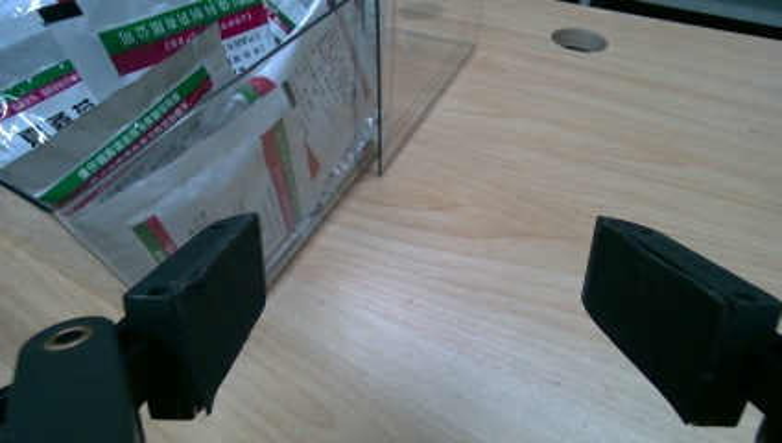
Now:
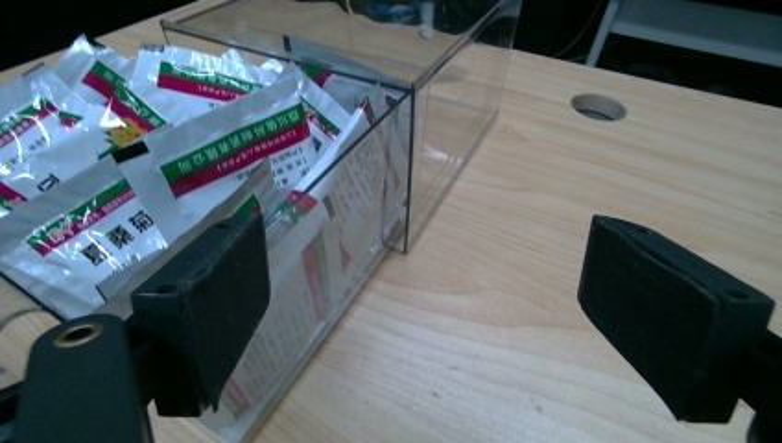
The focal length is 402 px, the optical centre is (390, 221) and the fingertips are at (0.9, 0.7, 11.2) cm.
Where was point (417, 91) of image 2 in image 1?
out of view
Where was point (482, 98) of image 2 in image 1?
[459, 33]
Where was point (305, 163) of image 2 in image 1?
[263, 51]
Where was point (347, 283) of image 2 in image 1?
[318, 196]
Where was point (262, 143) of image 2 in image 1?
[215, 24]
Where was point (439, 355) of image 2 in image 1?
[415, 265]
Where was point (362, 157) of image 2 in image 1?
[325, 50]
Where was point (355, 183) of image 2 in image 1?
[318, 78]
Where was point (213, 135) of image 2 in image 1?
[157, 7]
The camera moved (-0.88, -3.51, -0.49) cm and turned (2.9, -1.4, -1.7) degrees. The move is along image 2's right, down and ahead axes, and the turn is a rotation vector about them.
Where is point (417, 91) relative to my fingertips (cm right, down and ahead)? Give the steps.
Same point in image 1: out of view, so can't triangulate
Depth ≈ 17.2 cm
Right of the camera = (x - centre x) · depth / focal length = (417 - 390) · 17.2 / 402 = 1.2 cm
Down from the camera = (y - centre y) · depth / focal length = (91 - 221) · 17.2 / 402 = -5.6 cm
From the fingertips = (right, down, depth) - fingertips = (1.2, -5.6, 17.2) - (0.9, 0.7, 11.2) = (0.3, -6.3, 6.0) cm
Would closing now pinch that exact spot? no
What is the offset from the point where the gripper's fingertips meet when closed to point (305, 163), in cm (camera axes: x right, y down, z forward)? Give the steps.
Same point in image 1: (263, 51)
Lens distortion: small
With the camera's turn undone = (263, 51) rotated by (-2.9, 1.4, 1.7) degrees = (281, 72)
Shift in y = 72 - 163 = -91 px
Pixels from centre = 72 - 221 = -149 px
Depth = (focal length · move down - pixels from centre · move ahead) / shift = (402 · (-3.51) - (-149) · (-0.49)) / (-91) = (-1411.02 - 73.01) / (-91) = -1484.03 / (-91) = 16.3 cm
Right of the camera = (x - centre x) · depth / focal length = (305 - 390) · 16.3 / 402 = -3.4 cm
Down from the camera = (y - centre y) · depth / focal length = (163 - 221) · 16.3 / 402 = -2.4 cm
From the fingertips = (right, down, depth) - fingertips = (-3.4, -2.4, 16.3) - (0.9, 0.7, 11.2) = (-4.3, -3.1, 5.1) cm
Would closing now pinch that exact spot? no
